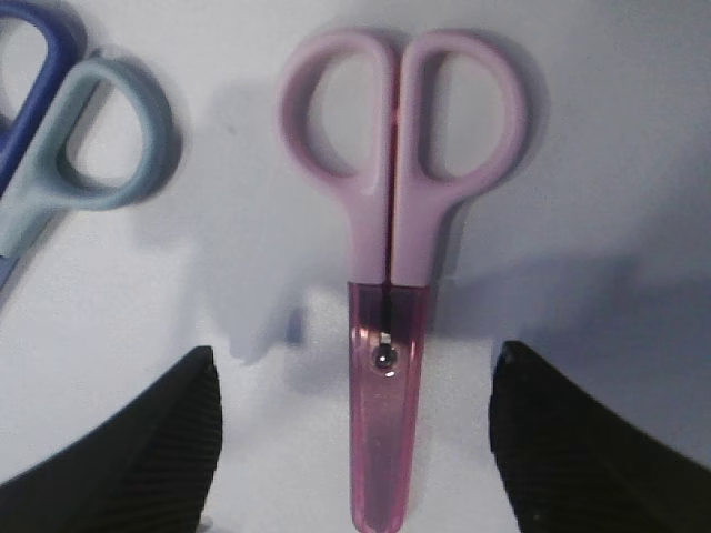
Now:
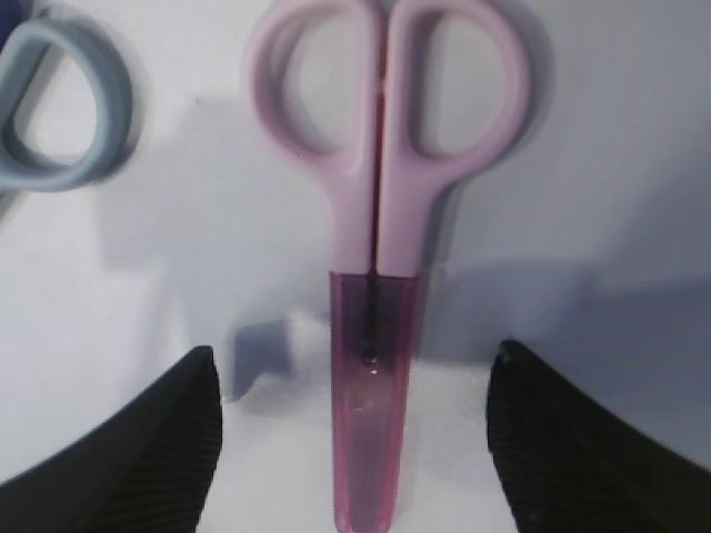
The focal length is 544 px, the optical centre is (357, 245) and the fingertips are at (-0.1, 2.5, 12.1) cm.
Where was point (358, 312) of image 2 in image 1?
[373, 318]
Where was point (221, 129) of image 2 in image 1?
[251, 155]
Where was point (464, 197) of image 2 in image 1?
[470, 213]
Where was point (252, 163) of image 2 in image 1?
[279, 186]
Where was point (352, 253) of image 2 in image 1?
[369, 265]
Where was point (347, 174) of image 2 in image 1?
[364, 194]
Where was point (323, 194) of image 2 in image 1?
[343, 212]
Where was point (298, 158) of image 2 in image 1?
[320, 180]
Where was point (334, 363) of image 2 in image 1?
[352, 365]
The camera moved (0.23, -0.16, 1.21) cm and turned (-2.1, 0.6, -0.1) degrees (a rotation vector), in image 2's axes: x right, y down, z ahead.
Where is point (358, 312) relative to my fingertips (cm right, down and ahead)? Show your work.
In image 1: (373, 318)
Lens distortion: small
With the camera's turn undone = (373, 318) rotated by (2.1, -0.6, 0.1) degrees = (367, 298)
Shift in y = 298 − 312 = -14 px
Pixels from centre = 298 − 245 = 53 px
Depth = (focal length × move down − pixels from centre × move ahead) / shift = (544 × (-0.16) − 53 × 1.21) / (-14) = (-87.04 − 64.13) / (-14) = -151.17 / (-14) = 10.8 cm
Right of the camera = (x − centre x) × depth / focal length = (358 − 357) × 10.8 / 544 = 0.0 cm
Down from the camera = (y − centre y) × depth / focal length = (312 − 245) × 10.8 / 544 = 1.3 cm
From the fingertips = (right, down, depth) − fingertips = (0.0, 1.3, 10.8) − (-0.1, 2.5, 12.1) = (0.1, -1.2, -1.3) cm
Would the fingertips close on that exact spot? maybe
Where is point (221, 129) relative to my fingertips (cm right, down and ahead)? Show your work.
In image 1: (251, 155)
Lens distortion: small
With the camera's turn undone = (251, 155) rotated by (2.1, -0.6, 0.1) degrees = (245, 134)
Shift in x = 245 − 221 = 24 px
Pixels from centre = 245 − 357 = -112 px
Depth = (focal length × move right − pixels from centre × move ahead) / shift = (544 × 0.23 − (-112) × 1.21) / 24 = (125.12 − (-135.52)) / 24 = 260.64 / 24 = 10.9 cm
Right of the camera = (x − centre x) × depth / focal length = (221 − 357) × 10.9 / 544 = -2.7 cm
Down from the camera = (y − centre y) × depth / focal length = (129 − 245) × 10.9 / 544 = -2.3 cm
From the fingertips = (right, down, depth) − fingertips = (-2.7, -2.3, 10.9) − (-0.1, 2.5, 12.1) = (-2.6, -4.8, -1.2) cm
Would the fingertips close on that exact spot? no
